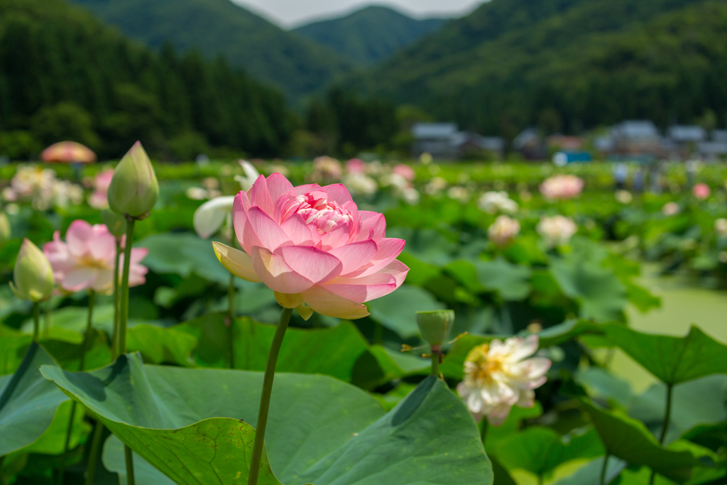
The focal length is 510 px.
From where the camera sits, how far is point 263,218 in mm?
347

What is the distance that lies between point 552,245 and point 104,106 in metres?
30.5

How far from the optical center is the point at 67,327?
1247 millimetres

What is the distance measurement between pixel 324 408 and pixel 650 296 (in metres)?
1.92

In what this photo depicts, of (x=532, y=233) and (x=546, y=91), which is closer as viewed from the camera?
(x=532, y=233)

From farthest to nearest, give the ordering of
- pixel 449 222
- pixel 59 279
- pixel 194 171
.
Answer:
pixel 194 171 > pixel 449 222 > pixel 59 279

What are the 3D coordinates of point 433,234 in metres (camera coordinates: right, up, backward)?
(0.32, 0.04, -2.33)

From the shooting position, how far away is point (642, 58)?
2485 inches

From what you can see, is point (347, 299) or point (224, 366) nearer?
point (347, 299)

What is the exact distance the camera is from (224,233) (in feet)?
4.56

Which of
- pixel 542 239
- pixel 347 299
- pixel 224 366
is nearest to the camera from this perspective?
pixel 347 299

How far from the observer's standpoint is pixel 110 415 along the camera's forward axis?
43 centimetres

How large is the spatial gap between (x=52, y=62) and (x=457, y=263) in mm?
32266

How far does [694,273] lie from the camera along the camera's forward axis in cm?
379

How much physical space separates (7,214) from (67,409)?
7.52 ft

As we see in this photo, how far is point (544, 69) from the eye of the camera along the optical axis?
249 ft

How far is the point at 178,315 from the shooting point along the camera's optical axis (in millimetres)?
1773

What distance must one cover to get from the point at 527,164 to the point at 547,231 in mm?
24791

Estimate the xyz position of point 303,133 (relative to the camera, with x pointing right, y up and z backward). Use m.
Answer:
(-4.23, 7.65, -36.25)

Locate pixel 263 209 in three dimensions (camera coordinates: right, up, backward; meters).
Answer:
(-0.07, 0.02, -0.38)

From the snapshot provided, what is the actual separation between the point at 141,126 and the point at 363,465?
31080mm

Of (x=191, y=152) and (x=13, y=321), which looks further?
(x=191, y=152)

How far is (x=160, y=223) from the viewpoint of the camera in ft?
8.14
